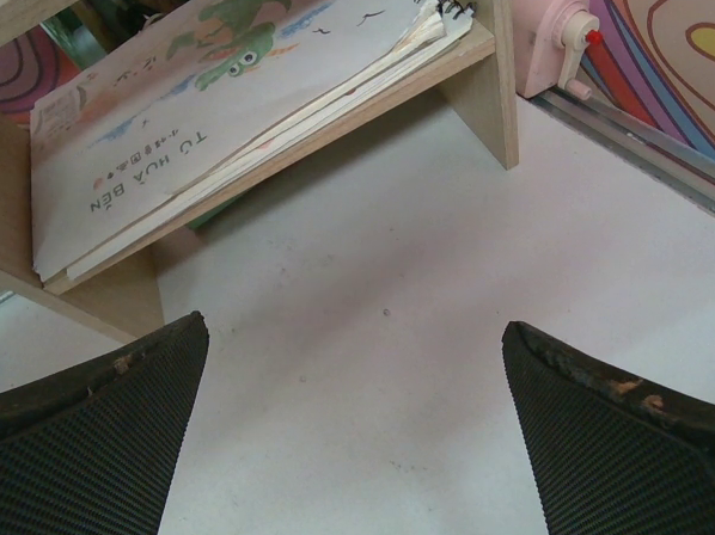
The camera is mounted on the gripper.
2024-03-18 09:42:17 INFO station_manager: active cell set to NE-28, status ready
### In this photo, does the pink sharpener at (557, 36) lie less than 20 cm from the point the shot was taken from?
no

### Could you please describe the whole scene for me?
A light wooden shelf stands on a whitish, slightly marked surface and holds a drawing book with a green cartoon animal on its cover. A pink device with a crank sits near a colourful patterned panel at the top right. Two dark, ribbed gripper fingers reach in from the lower corners.

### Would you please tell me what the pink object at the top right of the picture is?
It looks like a pink pencil sharpener with a hand crank.

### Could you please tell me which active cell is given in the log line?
The active cell is NE-28.

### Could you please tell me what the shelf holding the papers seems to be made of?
Light-coloured wood

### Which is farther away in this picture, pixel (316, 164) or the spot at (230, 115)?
pixel (316, 164)

